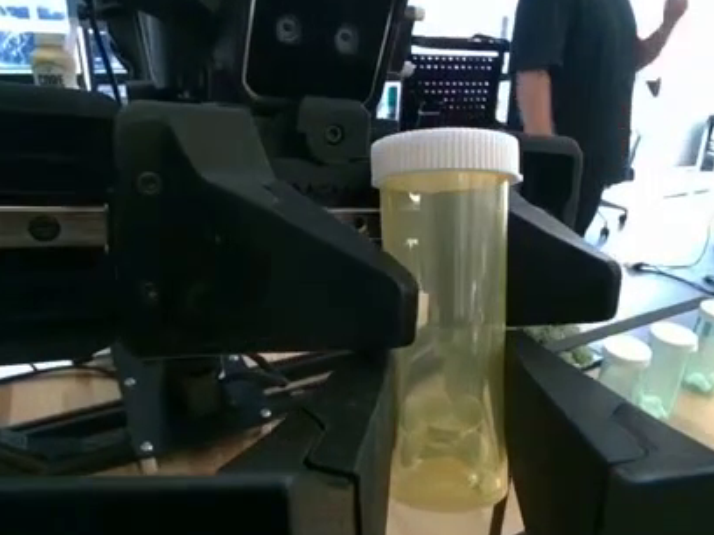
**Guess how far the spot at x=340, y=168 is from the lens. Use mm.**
150 millimeters.

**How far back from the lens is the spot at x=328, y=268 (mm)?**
103 millimeters.

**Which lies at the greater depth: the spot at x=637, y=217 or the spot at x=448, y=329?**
The spot at x=637, y=217.

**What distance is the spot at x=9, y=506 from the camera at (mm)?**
37 millimeters.

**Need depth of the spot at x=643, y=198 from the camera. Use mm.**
4121 millimeters.

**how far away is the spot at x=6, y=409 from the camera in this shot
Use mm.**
579 millimeters.

